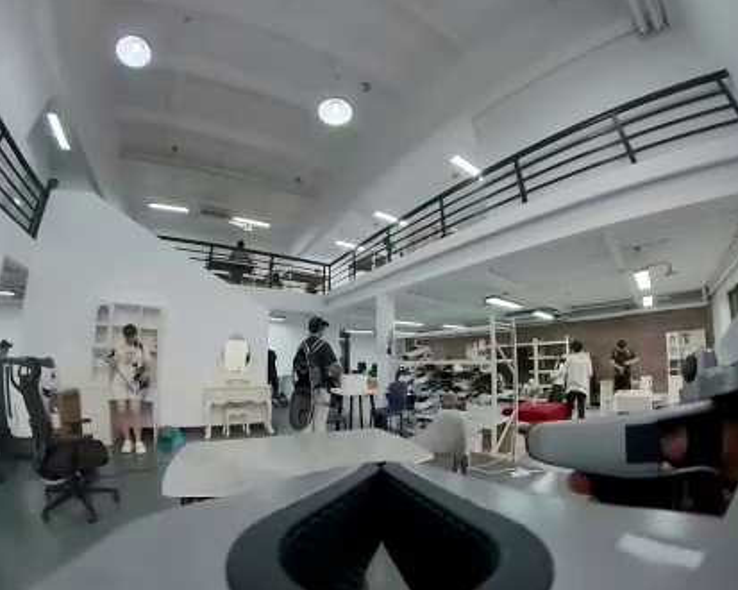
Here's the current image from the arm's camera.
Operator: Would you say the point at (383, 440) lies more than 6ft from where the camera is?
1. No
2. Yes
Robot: 1
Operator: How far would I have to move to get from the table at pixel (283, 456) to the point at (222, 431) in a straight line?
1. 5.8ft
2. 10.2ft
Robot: 2
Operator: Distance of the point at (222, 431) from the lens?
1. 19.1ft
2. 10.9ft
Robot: 2
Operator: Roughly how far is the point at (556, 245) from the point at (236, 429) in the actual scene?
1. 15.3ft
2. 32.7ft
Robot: 1
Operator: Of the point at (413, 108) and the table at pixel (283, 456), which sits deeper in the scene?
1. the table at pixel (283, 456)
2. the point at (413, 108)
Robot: 2
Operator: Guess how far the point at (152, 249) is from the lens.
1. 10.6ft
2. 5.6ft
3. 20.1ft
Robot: 1
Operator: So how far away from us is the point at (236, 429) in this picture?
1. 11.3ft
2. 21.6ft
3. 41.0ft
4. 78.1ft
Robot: 1
